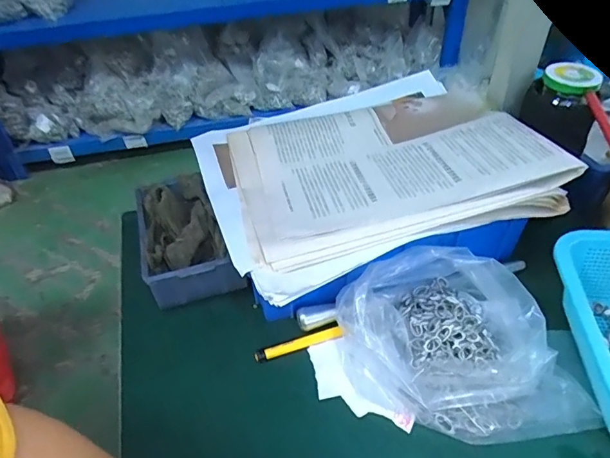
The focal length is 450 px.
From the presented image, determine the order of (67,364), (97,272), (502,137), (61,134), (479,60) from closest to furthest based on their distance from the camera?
(502,137) → (67,364) → (97,272) → (479,60) → (61,134)

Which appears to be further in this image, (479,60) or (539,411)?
(479,60)

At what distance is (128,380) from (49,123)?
82.61 inches

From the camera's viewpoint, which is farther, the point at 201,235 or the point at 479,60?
the point at 479,60

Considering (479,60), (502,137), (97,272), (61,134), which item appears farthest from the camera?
(61,134)

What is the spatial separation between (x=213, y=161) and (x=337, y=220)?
0.522ft

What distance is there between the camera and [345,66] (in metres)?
1.77

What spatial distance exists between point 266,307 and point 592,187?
1.211ft

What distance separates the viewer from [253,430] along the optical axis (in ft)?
1.15

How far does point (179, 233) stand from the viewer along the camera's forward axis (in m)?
0.44

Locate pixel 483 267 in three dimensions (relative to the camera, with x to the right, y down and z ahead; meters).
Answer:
(0.155, 0.033, 0.390)

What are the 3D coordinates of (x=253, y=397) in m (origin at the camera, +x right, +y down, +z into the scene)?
(-0.042, 0.139, 0.372)

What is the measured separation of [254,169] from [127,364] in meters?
0.21

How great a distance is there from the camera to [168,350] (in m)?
0.40

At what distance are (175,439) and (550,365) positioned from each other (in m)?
0.30

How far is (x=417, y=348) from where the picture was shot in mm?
372

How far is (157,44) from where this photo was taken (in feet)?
4.97

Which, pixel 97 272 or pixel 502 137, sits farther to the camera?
pixel 97 272

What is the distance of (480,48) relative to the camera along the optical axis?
1.74 m

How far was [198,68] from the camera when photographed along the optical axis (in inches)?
65.40

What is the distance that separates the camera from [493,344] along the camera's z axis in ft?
1.22

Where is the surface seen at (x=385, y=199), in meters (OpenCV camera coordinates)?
(0.068, -0.025, 0.382)

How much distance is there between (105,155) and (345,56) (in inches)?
48.55
